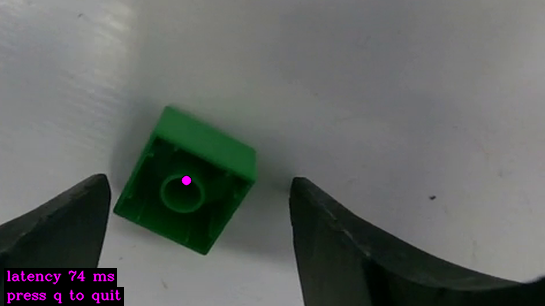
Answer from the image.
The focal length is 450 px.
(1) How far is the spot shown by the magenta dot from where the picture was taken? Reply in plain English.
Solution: The distance between the lens and the spot shown by the magenta dot is 13.7 cm.
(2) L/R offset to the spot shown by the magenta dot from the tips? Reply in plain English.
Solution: The off-center distance of the spot shown by the magenta dot from the gripper centerline is 0.3 cm left.
